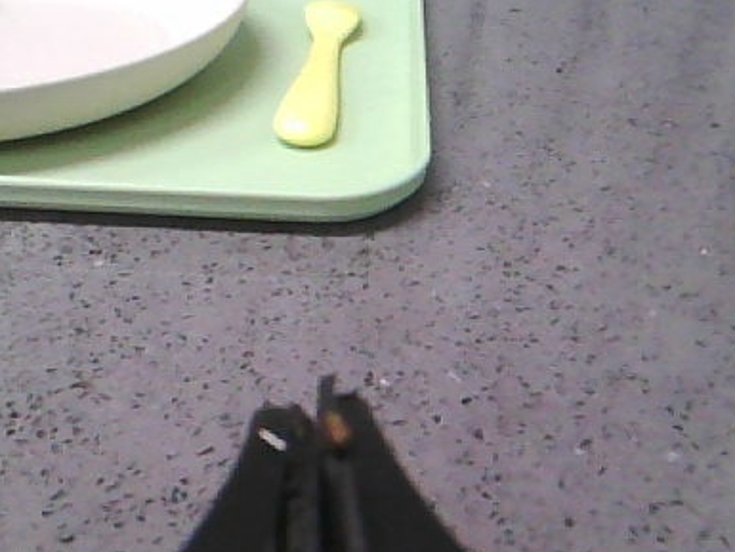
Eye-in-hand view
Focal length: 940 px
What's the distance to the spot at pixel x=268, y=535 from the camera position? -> 3.3 in
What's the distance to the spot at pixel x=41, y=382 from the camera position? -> 8.8 in
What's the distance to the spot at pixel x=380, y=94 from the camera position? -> 14.4 in
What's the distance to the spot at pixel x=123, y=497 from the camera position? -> 7.7 in
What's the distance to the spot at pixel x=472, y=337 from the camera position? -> 9.6 in
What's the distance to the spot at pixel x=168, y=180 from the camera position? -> 11.9 in
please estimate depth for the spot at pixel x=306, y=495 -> 3.6 in
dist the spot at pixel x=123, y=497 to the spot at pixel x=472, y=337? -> 3.8 in
